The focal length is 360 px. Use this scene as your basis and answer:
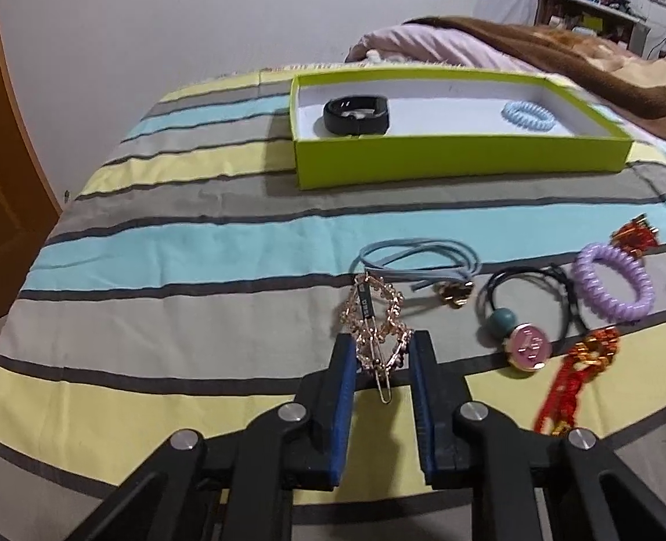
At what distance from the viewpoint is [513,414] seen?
0.387 feet

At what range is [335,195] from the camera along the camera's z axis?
0.214 meters

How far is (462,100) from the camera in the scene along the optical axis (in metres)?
0.314

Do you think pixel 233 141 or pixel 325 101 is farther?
pixel 325 101

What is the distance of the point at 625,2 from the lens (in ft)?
3.543

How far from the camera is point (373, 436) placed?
0.392ft

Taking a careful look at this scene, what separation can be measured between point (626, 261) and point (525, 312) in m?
0.082

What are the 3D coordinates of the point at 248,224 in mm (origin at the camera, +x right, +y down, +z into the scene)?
(-49, -26, 201)

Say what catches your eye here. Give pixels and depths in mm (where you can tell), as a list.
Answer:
- green box (461, 157): 209 mm
- striped bed cover (183, 305): 165 mm
- blue cord (415, 258)
- blue coil tie (528, 117)
- black band (357, 116)
- gold hair clip (377, 336): 134 mm

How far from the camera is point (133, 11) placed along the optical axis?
0.769m

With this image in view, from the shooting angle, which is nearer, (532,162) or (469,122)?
(532,162)

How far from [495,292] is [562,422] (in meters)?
0.071

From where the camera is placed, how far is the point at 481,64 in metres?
0.512

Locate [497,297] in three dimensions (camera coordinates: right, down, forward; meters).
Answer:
(0.077, 0.014, 0.157)

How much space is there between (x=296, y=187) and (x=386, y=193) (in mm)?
57

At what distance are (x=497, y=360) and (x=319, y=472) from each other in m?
0.100

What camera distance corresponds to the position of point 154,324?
157 millimetres

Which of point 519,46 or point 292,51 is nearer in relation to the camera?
point 519,46
